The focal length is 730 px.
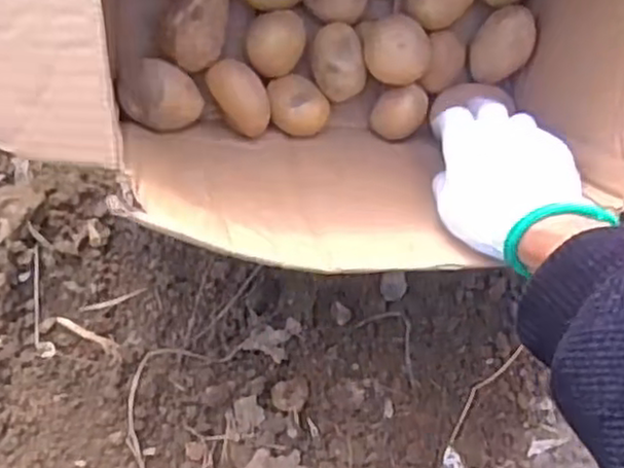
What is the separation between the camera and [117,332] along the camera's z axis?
601mm

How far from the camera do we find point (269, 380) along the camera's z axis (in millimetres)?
604

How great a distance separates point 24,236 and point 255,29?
0.247 m

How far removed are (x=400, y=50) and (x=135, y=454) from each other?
1.277ft

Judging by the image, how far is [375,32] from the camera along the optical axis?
1.970 ft

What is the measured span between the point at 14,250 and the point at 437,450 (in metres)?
0.383

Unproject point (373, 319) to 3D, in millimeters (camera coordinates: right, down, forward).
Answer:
(54, 75, 628)

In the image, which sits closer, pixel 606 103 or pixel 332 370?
pixel 606 103

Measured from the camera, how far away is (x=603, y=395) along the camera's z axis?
0.325m

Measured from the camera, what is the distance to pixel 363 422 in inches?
23.80

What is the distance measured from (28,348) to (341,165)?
0.295 m

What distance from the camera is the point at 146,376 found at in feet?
1.942

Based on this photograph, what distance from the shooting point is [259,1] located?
58.4cm

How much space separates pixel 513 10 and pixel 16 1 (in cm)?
39.3

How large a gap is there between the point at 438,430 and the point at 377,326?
0.338 feet

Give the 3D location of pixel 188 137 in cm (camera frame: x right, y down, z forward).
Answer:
(-9.8, -7.6, 59.0)

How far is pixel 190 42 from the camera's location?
565mm

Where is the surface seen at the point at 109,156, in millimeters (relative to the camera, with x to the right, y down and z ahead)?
(-109, -41, 399)

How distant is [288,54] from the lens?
602mm

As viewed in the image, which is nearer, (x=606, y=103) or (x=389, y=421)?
(x=606, y=103)
